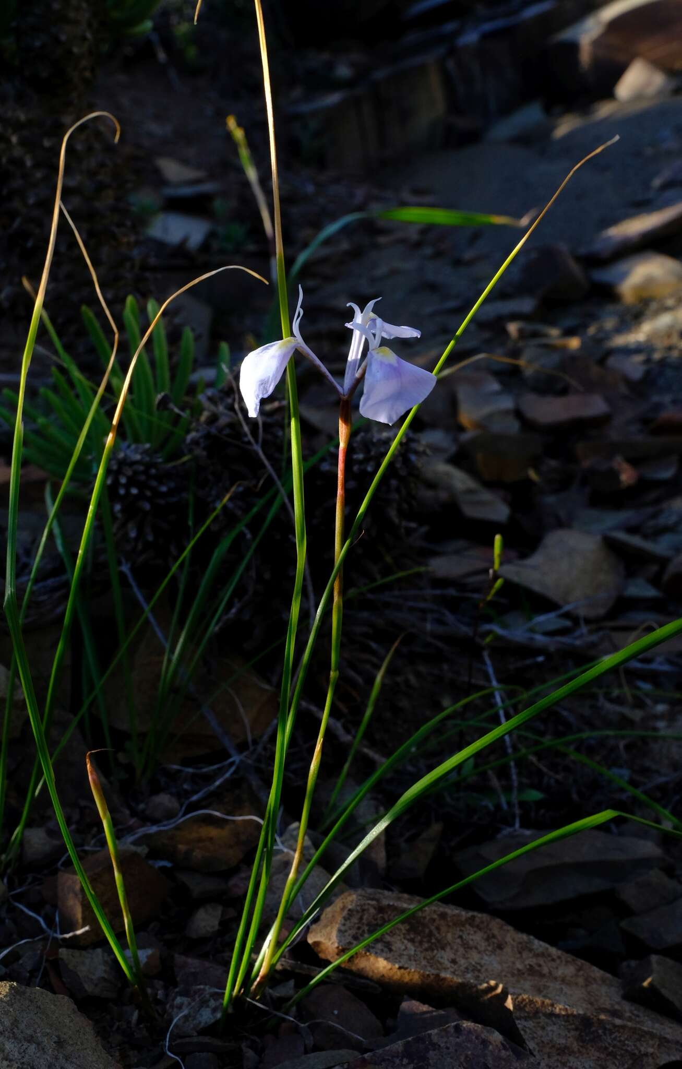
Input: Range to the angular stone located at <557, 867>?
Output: 53.2cm.
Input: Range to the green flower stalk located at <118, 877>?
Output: 39.7cm.
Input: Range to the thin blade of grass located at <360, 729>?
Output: 46.7cm.
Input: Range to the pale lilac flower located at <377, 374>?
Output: 35.5cm.
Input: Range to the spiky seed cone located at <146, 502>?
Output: 56.5cm.
